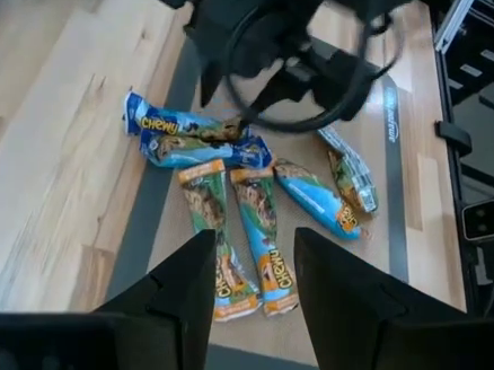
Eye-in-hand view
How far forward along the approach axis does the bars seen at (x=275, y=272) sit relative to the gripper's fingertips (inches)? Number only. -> 6.8
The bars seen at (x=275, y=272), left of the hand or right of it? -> right
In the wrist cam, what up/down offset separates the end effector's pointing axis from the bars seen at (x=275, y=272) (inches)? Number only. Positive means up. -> -4.9
